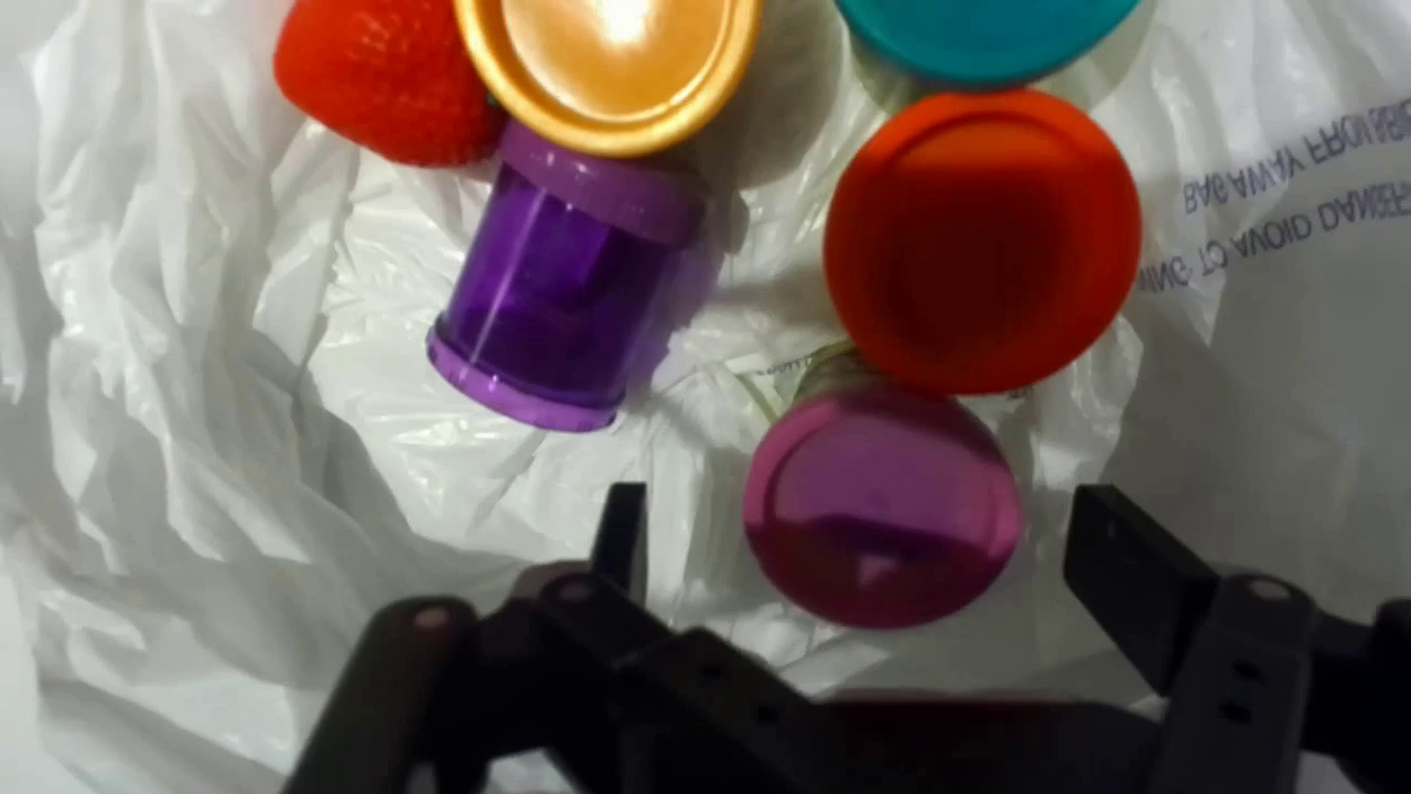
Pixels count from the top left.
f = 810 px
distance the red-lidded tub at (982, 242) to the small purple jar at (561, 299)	8.2 cm
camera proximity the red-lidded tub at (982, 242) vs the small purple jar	The red-lidded tub
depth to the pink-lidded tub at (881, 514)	16.0 cm
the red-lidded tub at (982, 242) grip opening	5.3 cm
